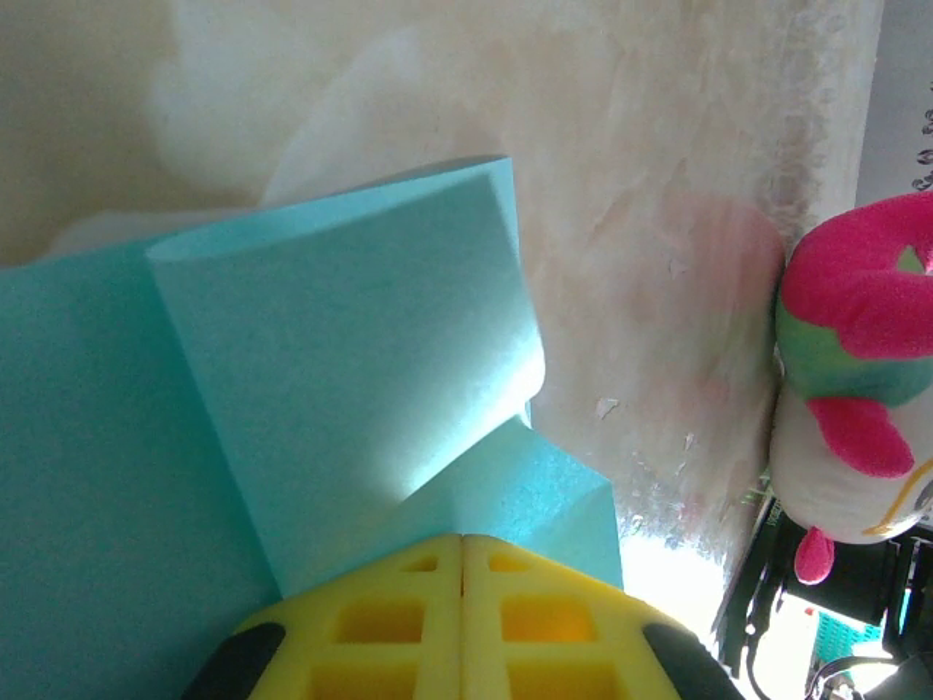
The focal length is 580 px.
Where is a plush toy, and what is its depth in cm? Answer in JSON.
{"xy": [853, 422], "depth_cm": 27.4}
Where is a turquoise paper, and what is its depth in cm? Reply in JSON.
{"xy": [241, 400], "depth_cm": 6.1}
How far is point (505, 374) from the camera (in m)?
0.097
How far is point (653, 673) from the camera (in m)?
0.056
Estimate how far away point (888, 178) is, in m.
0.528
